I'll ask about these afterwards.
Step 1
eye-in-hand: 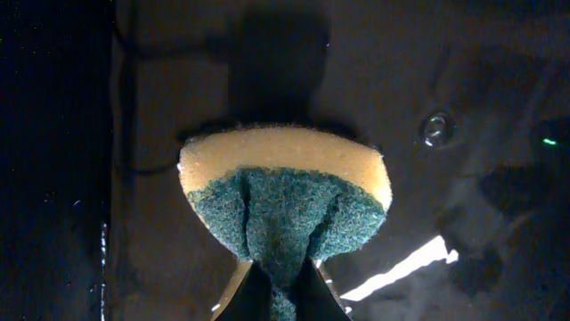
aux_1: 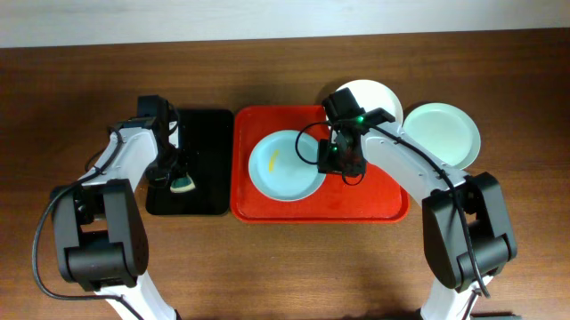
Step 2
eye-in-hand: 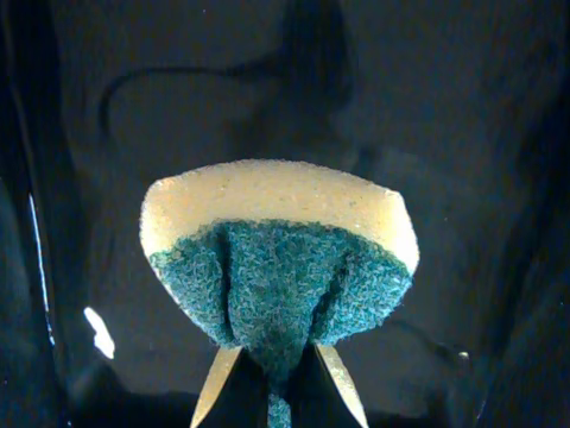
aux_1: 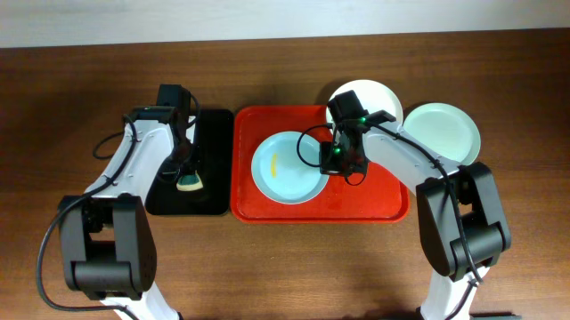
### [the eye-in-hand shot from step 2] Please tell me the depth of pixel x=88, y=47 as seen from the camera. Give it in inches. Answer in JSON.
{"value_in": 4.6}

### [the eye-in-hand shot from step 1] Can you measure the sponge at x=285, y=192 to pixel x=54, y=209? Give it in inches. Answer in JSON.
{"value_in": 2.3}

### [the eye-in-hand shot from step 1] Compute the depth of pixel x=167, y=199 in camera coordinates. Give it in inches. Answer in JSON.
{"value_in": 3.7}

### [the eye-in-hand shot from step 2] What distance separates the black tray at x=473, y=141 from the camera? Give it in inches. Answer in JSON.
{"value_in": 4.8}

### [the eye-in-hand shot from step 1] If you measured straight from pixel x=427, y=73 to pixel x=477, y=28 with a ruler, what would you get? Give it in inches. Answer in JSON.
{"value_in": 0.7}

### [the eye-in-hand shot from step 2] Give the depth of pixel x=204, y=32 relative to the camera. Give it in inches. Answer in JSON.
{"value_in": 4.5}

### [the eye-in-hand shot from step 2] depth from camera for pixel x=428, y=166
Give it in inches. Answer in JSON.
{"value_in": 5.0}

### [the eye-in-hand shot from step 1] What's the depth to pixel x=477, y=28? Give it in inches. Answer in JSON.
{"value_in": 3.2}

